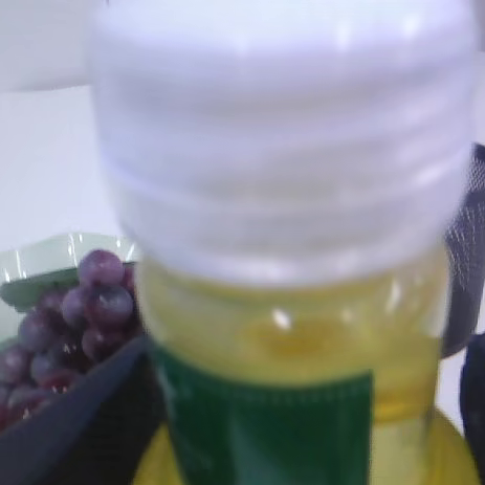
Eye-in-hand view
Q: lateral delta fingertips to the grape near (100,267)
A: Measured sideways from the fingers, the position of the grape near (100,267) is 3.5 in to the left.
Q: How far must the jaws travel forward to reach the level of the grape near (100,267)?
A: The forward distance from the fingertips along the gripper's axis to the grape near (100,267) is 3.9 in.
